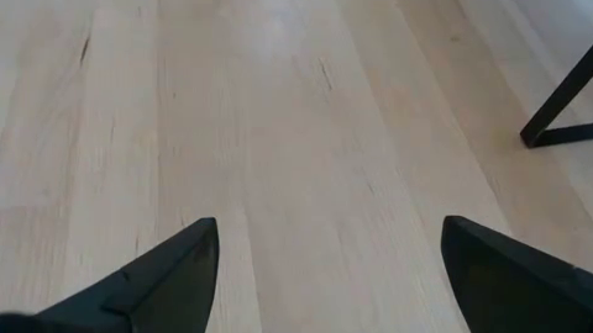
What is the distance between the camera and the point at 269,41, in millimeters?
Roughly 291 millimeters.

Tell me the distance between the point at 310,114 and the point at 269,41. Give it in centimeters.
Roughly 7.3 centimeters.

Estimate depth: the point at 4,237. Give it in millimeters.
About 205 millimeters.

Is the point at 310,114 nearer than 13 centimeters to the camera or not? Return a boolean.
false

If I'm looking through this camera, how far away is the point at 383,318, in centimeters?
The camera is 19.1 centimeters from the point at 383,318.

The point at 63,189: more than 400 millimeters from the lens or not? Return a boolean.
false

